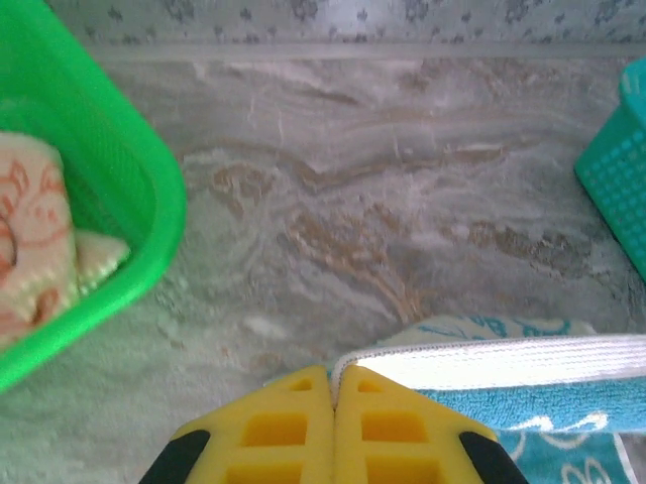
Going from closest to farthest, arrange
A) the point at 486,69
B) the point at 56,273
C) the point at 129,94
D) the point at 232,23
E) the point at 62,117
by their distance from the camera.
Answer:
the point at 56,273, the point at 62,117, the point at 129,94, the point at 232,23, the point at 486,69

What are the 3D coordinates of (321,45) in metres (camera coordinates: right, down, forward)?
(-0.007, -0.199, 0.397)

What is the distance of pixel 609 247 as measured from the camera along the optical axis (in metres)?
0.368

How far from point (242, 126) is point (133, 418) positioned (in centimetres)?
24.5

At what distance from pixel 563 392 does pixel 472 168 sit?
28.4 centimetres

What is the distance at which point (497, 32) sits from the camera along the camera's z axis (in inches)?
17.47

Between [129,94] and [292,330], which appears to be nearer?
[292,330]

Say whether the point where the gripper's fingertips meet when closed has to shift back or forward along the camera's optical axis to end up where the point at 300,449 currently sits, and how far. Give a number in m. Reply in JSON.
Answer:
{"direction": "back", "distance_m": 0.034}

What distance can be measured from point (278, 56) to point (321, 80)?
4.8 cm

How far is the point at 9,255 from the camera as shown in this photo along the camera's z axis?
0.262 meters

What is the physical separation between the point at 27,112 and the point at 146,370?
22.5 cm

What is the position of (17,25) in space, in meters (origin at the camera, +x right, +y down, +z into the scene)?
(-0.199, -0.140, 0.252)

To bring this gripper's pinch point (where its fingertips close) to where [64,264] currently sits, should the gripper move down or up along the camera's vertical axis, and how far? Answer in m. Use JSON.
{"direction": "up", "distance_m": 0.021}

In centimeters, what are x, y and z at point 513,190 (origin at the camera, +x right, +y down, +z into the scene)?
(17.5, -5.0, 37.3)

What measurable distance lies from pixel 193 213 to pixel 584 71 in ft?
1.477

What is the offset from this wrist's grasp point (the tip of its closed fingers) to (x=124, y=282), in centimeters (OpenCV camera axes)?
(-10.5, -1.4, 10.8)

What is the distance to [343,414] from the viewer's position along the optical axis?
0.068m

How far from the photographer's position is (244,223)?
0.322 meters

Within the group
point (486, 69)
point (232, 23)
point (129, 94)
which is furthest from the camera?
point (486, 69)

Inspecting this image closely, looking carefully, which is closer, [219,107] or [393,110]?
[219,107]

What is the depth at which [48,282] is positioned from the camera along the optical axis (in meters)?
0.243

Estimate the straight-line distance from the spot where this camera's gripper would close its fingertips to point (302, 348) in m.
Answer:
0.210

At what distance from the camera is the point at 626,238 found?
354mm

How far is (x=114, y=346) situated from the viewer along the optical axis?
0.911 feet

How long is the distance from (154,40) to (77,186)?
169mm

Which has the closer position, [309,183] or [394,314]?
[394,314]

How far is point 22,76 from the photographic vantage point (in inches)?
11.30
